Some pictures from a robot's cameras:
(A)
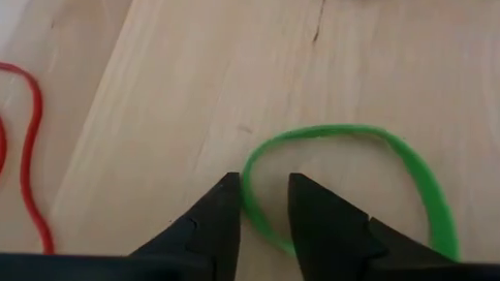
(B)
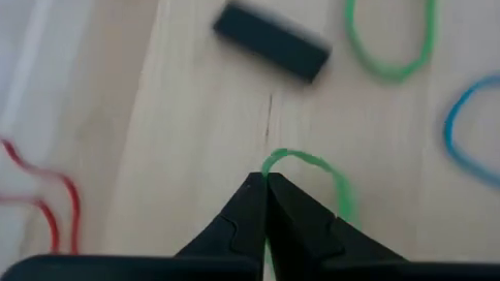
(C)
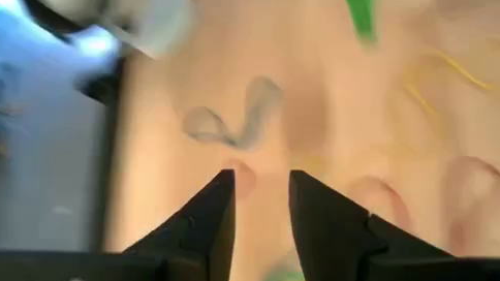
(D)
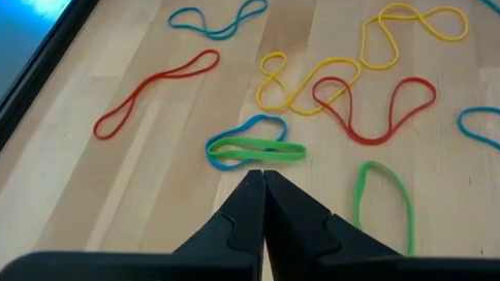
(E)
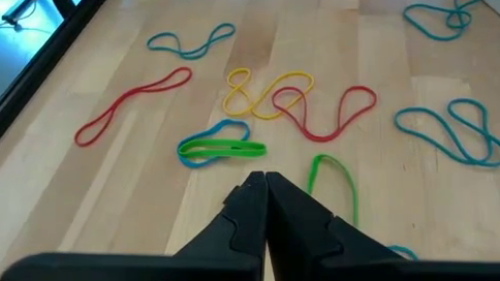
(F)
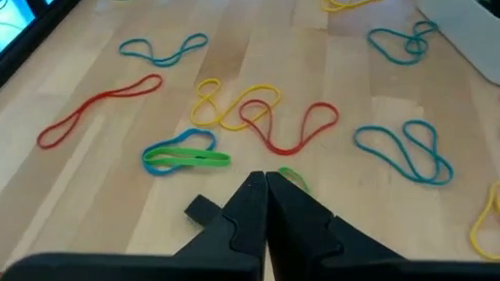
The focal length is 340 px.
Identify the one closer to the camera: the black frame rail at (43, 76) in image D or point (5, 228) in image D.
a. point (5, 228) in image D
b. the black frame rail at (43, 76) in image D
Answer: a
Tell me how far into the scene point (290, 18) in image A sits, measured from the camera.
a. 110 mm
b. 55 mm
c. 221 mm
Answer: a
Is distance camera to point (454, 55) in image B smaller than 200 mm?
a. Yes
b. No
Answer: a
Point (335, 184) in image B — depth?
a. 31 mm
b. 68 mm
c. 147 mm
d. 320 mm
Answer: c
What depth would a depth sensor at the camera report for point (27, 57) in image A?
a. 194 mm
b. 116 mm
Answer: b
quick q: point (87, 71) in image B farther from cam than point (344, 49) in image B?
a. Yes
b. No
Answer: a
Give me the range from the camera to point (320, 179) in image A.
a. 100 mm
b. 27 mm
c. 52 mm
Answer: a
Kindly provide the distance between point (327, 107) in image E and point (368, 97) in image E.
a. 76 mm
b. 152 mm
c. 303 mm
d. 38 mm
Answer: d
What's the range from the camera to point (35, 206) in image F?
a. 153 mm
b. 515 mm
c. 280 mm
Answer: c
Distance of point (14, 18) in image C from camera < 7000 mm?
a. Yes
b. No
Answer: a
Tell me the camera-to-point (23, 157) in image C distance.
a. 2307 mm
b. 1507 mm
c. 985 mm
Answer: a
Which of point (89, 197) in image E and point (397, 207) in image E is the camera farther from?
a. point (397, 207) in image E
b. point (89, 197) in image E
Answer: b
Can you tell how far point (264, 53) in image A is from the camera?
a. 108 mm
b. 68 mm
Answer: a
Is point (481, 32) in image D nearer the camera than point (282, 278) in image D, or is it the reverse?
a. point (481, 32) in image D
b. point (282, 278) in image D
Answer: b
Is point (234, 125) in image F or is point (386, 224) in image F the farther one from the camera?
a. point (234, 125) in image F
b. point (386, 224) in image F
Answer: a
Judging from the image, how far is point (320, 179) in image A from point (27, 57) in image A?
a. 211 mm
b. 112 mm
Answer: b
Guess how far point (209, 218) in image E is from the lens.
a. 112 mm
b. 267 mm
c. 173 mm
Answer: b
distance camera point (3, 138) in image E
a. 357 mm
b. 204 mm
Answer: a
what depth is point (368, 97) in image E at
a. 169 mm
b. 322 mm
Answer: b
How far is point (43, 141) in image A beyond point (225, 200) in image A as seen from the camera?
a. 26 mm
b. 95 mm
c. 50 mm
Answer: a
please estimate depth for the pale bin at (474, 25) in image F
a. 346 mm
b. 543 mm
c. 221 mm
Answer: a
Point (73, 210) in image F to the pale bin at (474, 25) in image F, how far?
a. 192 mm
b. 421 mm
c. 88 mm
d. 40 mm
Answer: b
